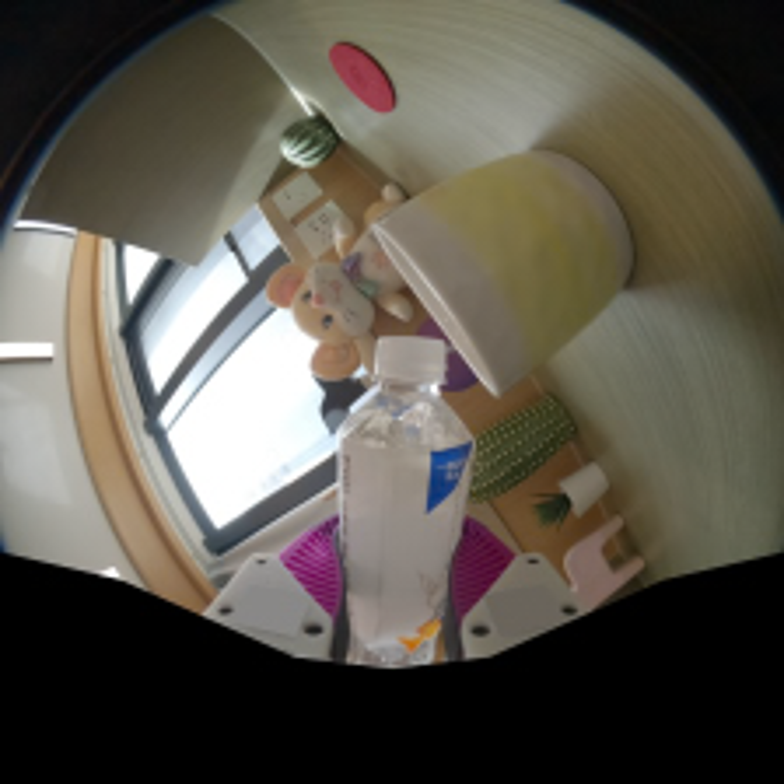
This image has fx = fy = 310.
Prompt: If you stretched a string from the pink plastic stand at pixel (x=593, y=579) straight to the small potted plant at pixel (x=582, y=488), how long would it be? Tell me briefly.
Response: About 14.8 centimeters, straight-line.

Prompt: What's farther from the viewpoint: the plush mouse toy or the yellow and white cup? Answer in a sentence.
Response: That would be the plush mouse toy.

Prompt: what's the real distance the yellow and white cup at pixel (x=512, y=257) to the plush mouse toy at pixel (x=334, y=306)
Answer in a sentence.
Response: I get 31.8 centimeters.

